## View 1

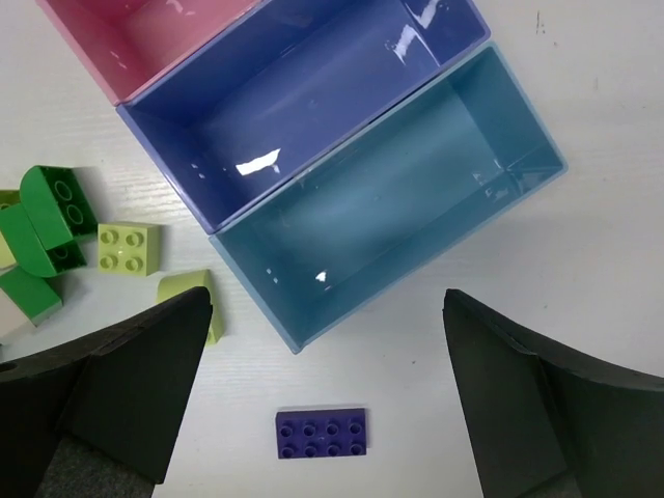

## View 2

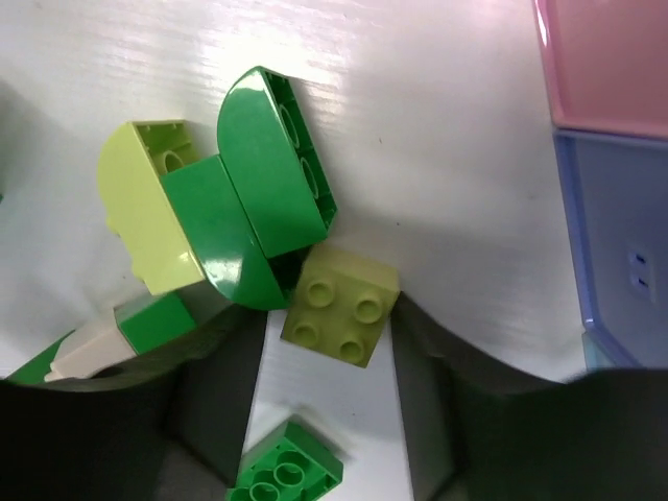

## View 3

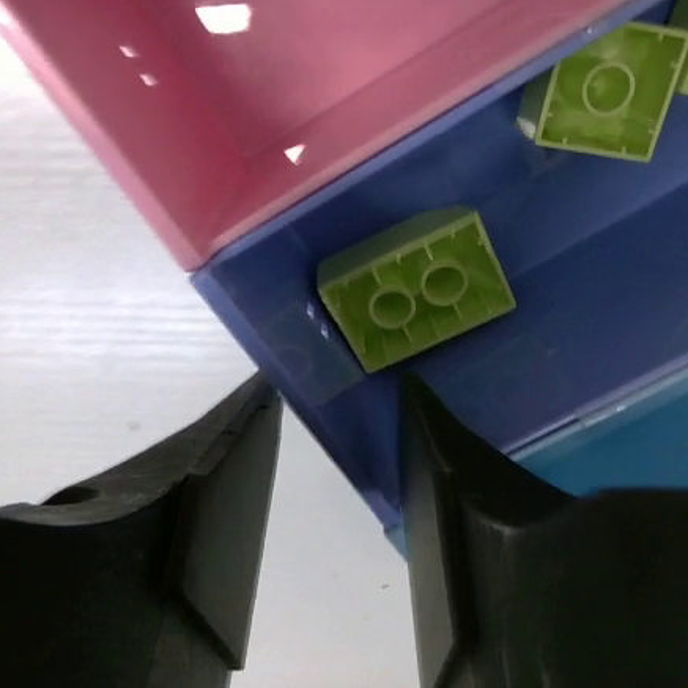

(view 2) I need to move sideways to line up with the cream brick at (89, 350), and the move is 6.8 centimetres left.
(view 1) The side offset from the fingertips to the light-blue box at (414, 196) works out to 5.3 centimetres right.
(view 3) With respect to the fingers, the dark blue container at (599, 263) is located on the right.
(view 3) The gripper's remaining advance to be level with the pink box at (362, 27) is 7.9 centimetres.
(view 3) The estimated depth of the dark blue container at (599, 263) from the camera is 17.7 centimetres.
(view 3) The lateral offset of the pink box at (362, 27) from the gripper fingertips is 0.6 centimetres right.
